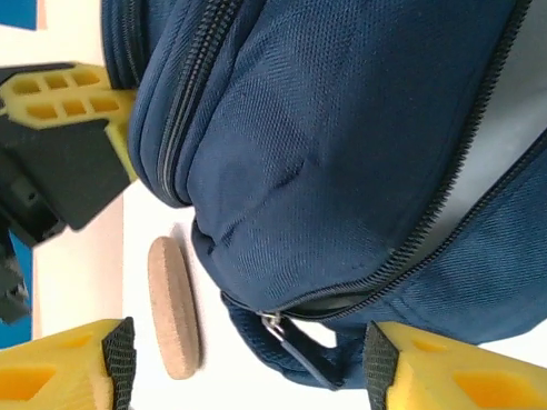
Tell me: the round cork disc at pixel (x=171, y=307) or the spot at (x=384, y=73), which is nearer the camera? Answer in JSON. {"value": "spot at (x=384, y=73)"}
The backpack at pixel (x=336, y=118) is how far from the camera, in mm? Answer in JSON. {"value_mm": 115}
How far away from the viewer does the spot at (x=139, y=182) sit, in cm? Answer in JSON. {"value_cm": 64.8}
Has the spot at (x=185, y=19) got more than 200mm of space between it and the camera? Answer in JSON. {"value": false}
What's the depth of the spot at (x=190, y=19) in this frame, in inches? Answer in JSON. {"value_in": 4.6}
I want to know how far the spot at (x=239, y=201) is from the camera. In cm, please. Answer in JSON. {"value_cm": 14.2}
